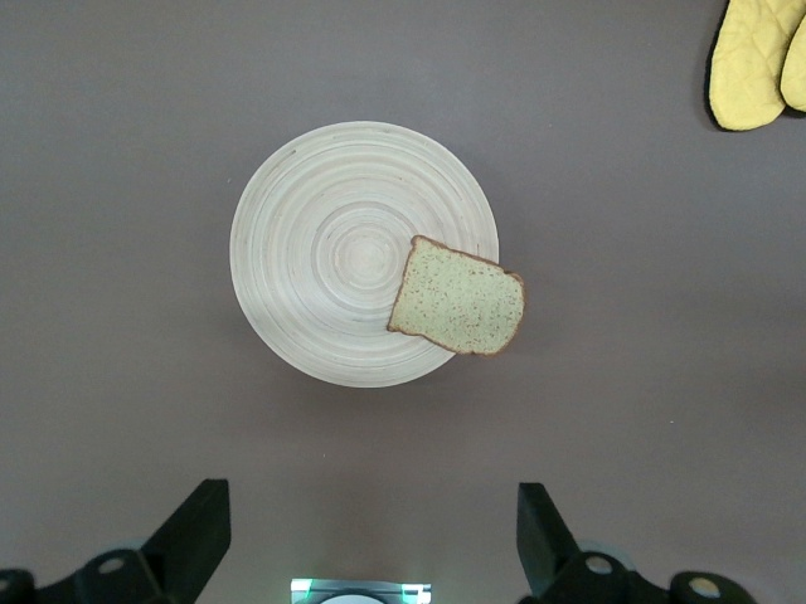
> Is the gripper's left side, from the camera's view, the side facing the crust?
no
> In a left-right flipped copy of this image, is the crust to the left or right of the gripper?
left
